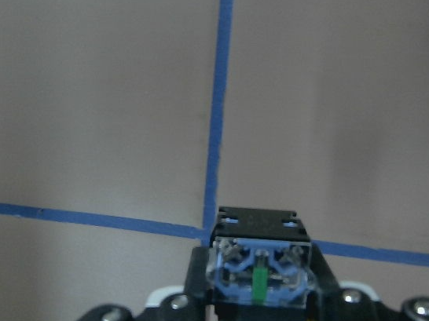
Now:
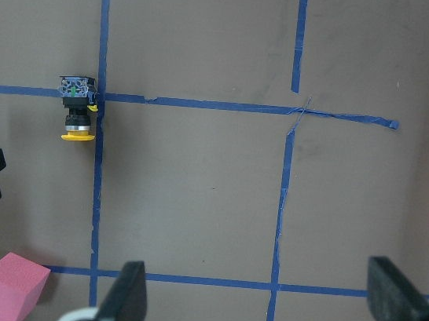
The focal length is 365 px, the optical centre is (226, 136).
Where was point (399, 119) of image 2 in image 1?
out of view
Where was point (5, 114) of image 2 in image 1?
[58, 252]
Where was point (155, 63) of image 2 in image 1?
[299, 184]
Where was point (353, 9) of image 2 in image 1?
out of view
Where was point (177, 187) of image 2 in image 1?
out of view
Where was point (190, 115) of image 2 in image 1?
[354, 270]
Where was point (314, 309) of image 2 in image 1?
out of view
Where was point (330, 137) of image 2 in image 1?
out of view
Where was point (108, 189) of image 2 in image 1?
out of view
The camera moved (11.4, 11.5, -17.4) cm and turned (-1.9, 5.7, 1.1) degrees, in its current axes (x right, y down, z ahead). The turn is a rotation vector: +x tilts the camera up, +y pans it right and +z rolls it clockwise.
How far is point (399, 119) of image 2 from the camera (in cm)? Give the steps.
Match in image 1: out of view, so can't triangulate
Estimated depth: about 45.7 cm
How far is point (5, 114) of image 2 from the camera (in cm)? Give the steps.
Match in image 1: (58, 252)
Lens distortion: small
Corrected for the turn = (58, 252) rotated by (1.9, -5.7, -1.1) degrees = (16, 248)
Disparity in y = 248 - 114 = 134 px
Pixels from centre = 248 - 136 = 112 px
Depth = (focal length * move down - pixels from centre * move ahead) / disparity = (365 * 11.5 - 112 * (-17.4)) / 134 = (4197.5 - (-1948.8)) / 134 = 6146.3 / 134 = 45.9 cm
